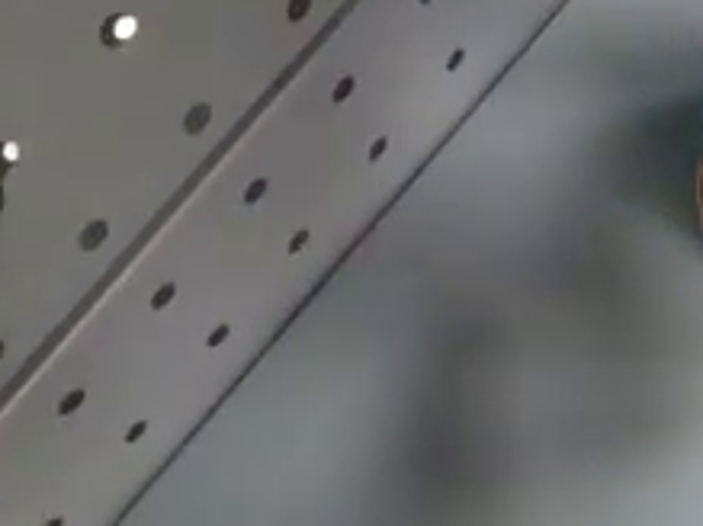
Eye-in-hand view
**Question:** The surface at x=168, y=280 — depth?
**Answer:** about 19.0cm

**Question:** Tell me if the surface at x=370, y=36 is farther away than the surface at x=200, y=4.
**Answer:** yep

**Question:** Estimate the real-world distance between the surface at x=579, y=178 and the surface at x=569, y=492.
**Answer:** about 6.5cm

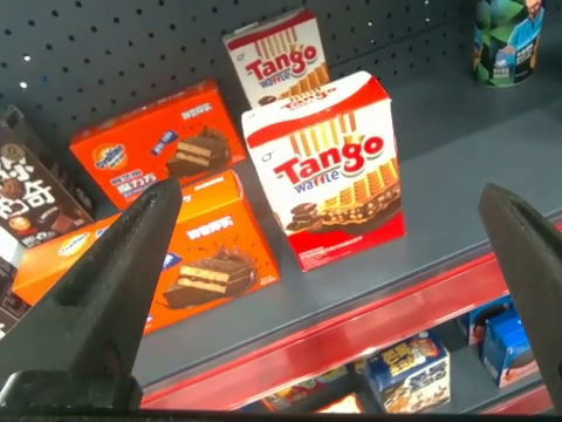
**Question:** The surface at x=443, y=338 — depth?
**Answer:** about 66.9cm

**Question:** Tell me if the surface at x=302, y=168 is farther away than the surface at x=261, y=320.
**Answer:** nope

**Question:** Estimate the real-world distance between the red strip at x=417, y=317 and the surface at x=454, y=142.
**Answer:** about 20.2cm

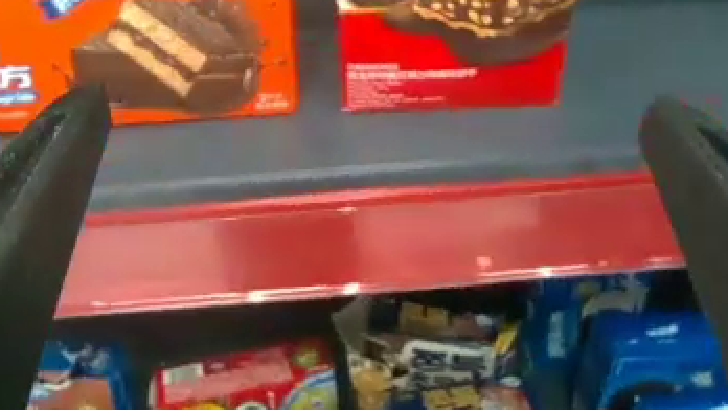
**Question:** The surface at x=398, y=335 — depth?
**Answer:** about 55.3cm

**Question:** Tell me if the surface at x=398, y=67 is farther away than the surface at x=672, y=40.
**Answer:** nope

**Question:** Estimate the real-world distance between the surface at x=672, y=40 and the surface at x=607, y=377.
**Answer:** about 32.2cm

